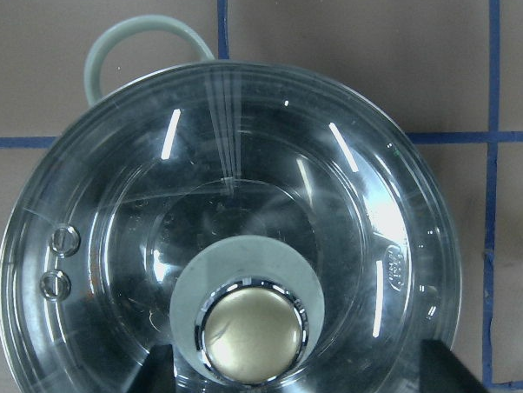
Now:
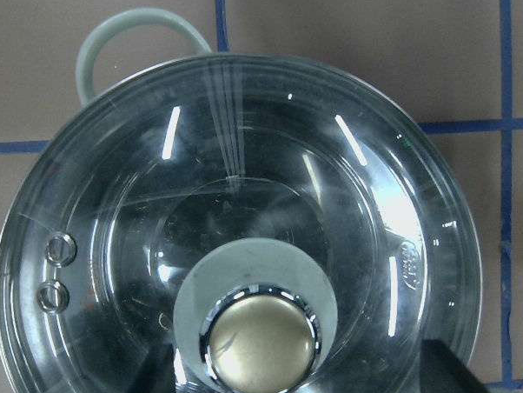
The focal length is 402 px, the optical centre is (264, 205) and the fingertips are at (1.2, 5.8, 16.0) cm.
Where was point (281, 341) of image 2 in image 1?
[271, 331]
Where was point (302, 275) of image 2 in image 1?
[293, 271]
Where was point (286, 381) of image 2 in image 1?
[274, 368]
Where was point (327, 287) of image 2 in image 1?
[316, 283]
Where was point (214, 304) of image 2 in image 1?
[208, 296]
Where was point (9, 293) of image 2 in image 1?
[12, 281]
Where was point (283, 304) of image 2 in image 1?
[274, 297]
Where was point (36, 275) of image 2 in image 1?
[39, 265]
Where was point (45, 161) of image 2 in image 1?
[52, 156]
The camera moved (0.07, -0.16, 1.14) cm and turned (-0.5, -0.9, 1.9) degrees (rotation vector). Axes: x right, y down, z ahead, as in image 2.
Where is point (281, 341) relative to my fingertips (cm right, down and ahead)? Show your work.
Match in image 1: (271, 331)
Lens distortion: small
Corrected for the turn = (271, 331) rotated by (0.5, 0.9, -1.9) degrees = (281, 327)
Disparity in y = 327 − 341 = -14 px
Pixels from centre = 327 − 205 = 122 px
Depth = (focal length × move down − pixels from centre × move ahead) ÷ disparity = (402 × (-0.16) − 122 × 1.14) ÷ (-14) = (-64.32 − 139.08) ÷ (-14) = -203.4 ÷ (-14) = 14.5 cm
Right of the camera = (x − centre x) × depth ÷ focal length = (281 − 264) × 14.5 ÷ 402 = 0.6 cm
Down from the camera = (y − centre y) × depth ÷ focal length = (341 − 205) × 14.5 ÷ 402 = 4.9 cm
Offset = (right, down, depth) − fingertips = (0.6, 4.9, 14.5) − (1.2, 5.8, 16.0) = (-0.6, -0.9, -1.5) cm
Between the fingers? maybe
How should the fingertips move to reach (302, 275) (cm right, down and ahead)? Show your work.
Match in image 1: (293, 271)
Lens distortion: small
Corrected for the turn = (293, 271) rotated by (0.5, 0.9, -1.9) degrees = (301, 266)
Disparity in y = 266 − 275 = -9 px, too small to triangulate
Depth by eye ≈ 16.5 cm
Right of the camera = (x − centre x) × depth ÷ focal length = (302 − 264) × 16.5 ÷ 402 = 1.6 cm
Down from the camera = (y − centre y) × depth ÷ focal length = (275 − 205) × 16.5 ÷ 402 = 2.9 cm
Offset = (right, down, depth) − fingertips = (1.6, 2.9, 16.5) − (1.2, 5.8, 16.0) = (0.4, -2.9, 0.5) cm
Between the fingers? no
